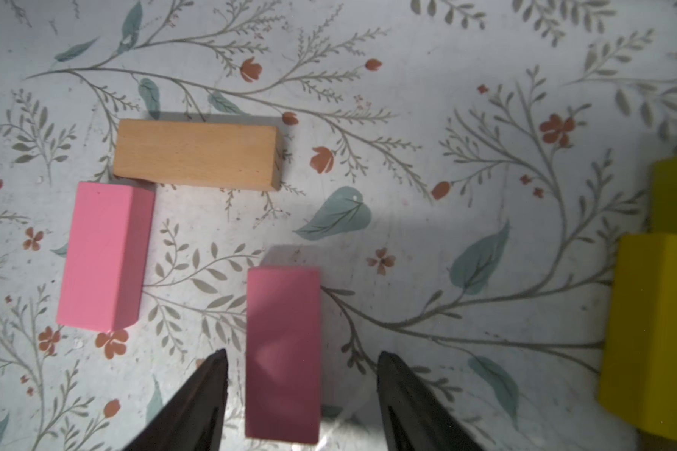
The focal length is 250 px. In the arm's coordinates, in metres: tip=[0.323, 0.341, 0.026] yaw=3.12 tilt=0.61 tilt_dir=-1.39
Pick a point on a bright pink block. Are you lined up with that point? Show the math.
Bright pink block: at (105, 255)
Where the gripper would land if lowered straight down: (307, 368)
Error right in the image ≈ -0.090 m
Error up in the image ≈ 0.038 m
Image right, in the arm's axes = (cos(yaw), sin(yaw)) = (cos(3.12), sin(3.12)) = (-1.000, 0.022)
Image up, in the arm's axes = (-sin(yaw), cos(yaw)) = (-0.022, -1.000)
Move = error right * image right + error up * image up = -0.090 * (-1.000, 0.022) + 0.038 * (-0.022, -1.000) = (0.089, -0.040) m
Goal = tip + move = (0.323, 0.341) + (0.089, -0.040) = (0.412, 0.301) m
Length of the move = sqrt(0.089^2 + (-0.040)^2) = 0.098 m
Lined up (within 0.02 m)? 0.098 >= 0.02, so no
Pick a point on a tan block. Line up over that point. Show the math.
Tan block: at (195, 155)
Where the gripper would land if lowered straight down: (307, 368)
Error right in the image ≈ -0.050 m
Error up in the image ≈ 0.079 m
Image right, in the arm's axes = (cos(yaw), sin(yaw)) = (cos(3.12), sin(3.12)) = (-1.000, 0.022)
Image up, in the arm's axes = (-sin(yaw), cos(yaw)) = (-0.022, -1.000)
Move = error right * image right + error up * image up = -0.050 * (-1.000, 0.022) + 0.079 * (-0.022, -1.000) = (0.048, -0.080) m
Goal = tip + move = (0.323, 0.341) + (0.048, -0.080) = (0.371, 0.261) m
Length of the move = sqrt(0.048^2 + (-0.080)^2) = 0.093 m
Already lined up (within 0.02 m)? 0.093 >= 0.02, so no
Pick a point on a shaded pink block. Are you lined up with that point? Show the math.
Shaded pink block: at (282, 314)
Where the gripper would land if lowered straight down: (307, 368)
Error right in the image ≈ -0.008 m
Error up in the image ≈ 0.019 m
Image right, in the arm's axes = (cos(yaw), sin(yaw)) = (cos(3.12), sin(3.12)) = (-1.000, 0.022)
Image up, in the arm's axes = (-sin(yaw), cos(yaw)) = (-0.022, -1.000)
Move = error right * image right + error up * image up = -0.008 * (-1.000, 0.022) + 0.019 * (-0.022, -1.000) = (0.008, -0.019) m
Goal = tip + move = (0.323, 0.341) + (0.008, -0.019) = (0.331, 0.322) m
Length of the move = sqrt(0.008^2 + (-0.019)^2) = 0.021 m
Lined up (within 0.02 m)? 0.021 >= 0.02, so no
